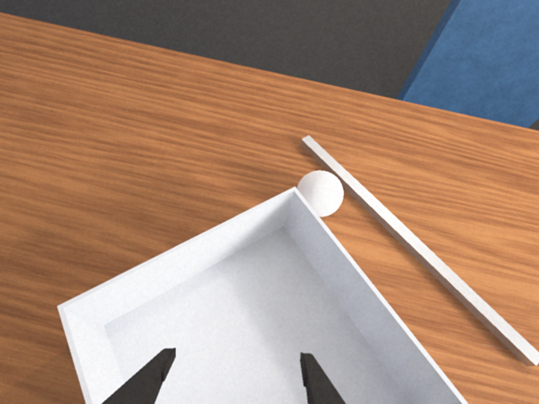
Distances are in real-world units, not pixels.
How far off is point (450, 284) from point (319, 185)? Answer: 14 centimetres
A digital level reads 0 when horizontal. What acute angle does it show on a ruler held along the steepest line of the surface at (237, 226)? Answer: 90 degrees
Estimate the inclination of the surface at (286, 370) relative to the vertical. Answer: 90 degrees
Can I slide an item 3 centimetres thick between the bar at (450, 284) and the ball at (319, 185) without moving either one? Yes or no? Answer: no
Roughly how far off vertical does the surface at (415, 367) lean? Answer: 0 degrees
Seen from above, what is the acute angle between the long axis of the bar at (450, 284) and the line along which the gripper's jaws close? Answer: 50 degrees
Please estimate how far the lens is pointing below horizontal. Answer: 58 degrees
